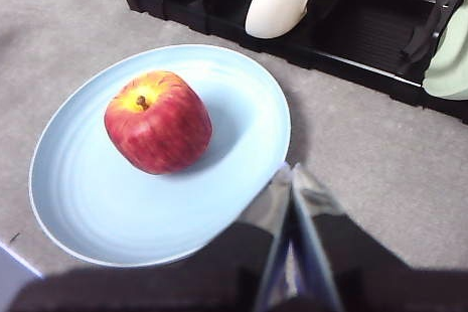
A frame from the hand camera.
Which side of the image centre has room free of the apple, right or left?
Right
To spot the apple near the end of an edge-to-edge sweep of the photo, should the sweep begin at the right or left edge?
Right
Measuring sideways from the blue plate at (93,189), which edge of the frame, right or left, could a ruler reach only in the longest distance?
Right
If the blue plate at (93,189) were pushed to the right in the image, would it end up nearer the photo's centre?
Yes
